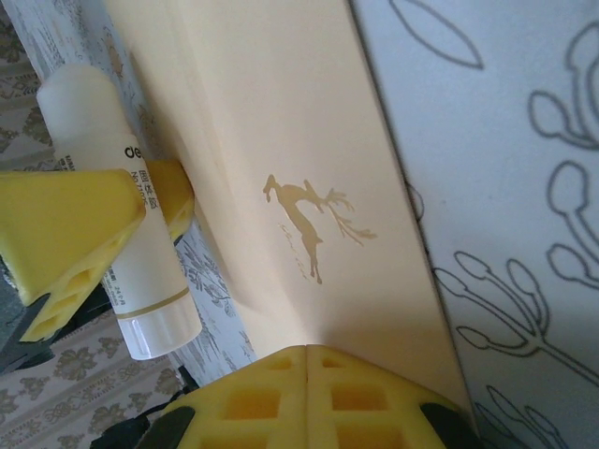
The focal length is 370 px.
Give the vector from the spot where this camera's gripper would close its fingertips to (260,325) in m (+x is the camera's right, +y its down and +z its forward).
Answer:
(-0.017, 0.003, 0.046)

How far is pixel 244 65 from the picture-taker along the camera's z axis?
72 millimetres

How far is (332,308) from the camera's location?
0.09m

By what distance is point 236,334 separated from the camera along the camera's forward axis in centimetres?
18.1

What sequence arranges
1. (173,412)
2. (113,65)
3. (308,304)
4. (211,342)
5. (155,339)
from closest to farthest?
(173,412)
(308,304)
(155,339)
(113,65)
(211,342)

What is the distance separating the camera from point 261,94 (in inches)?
2.80

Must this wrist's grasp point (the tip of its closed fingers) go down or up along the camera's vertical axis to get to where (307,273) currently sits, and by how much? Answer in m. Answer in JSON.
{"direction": "up", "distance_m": 0.024}

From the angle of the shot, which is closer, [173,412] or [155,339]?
[173,412]

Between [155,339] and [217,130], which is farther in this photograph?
[155,339]

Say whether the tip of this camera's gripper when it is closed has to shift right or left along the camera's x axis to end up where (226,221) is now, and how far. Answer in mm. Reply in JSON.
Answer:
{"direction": "left", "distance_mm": 26}

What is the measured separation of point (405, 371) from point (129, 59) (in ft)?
0.45

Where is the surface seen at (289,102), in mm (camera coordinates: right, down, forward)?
(-2, -22, 65)

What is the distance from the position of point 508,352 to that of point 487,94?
0.03 meters

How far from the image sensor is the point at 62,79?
10.9 centimetres

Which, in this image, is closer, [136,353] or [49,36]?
[136,353]

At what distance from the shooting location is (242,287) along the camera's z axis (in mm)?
137

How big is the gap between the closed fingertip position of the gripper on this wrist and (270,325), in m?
0.04

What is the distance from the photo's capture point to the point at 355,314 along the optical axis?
3.06 inches

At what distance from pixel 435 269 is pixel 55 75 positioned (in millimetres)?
122

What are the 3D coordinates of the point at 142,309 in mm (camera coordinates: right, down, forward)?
(-51, 27, 115)

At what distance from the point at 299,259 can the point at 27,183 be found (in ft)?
0.24

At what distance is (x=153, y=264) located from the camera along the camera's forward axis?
0.384 ft

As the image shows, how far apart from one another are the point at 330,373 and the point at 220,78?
69 mm

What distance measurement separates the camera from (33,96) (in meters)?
0.62

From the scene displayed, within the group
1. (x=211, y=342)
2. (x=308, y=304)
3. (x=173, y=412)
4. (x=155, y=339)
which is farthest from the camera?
(x=211, y=342)

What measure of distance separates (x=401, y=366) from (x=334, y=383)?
0.01 m

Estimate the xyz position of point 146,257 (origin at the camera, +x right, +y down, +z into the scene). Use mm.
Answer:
(-50, 11, 116)
